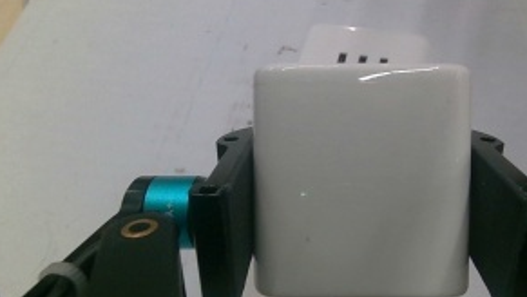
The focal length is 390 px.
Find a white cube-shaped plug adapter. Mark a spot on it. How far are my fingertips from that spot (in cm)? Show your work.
Where the fingertips would meet: pixel (356, 176), depth ≈ 11.2 cm
White cube-shaped plug adapter: pixel (361, 125), depth ≈ 8.1 cm
Ahead = object depth - fingertip depth = 8.1 - 11.2 = -3.1 cm
Right of the fingertips ≈ -0.2 cm
Down from the fingertips ≈ -1.2 cm
Distance = √(ahead² + right² + down²) = √((-3.1)² + (-0.2)² + (-1.2)²) = 3.3 cm
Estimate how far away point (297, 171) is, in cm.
8.2
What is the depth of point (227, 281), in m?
0.076
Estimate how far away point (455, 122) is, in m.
0.080
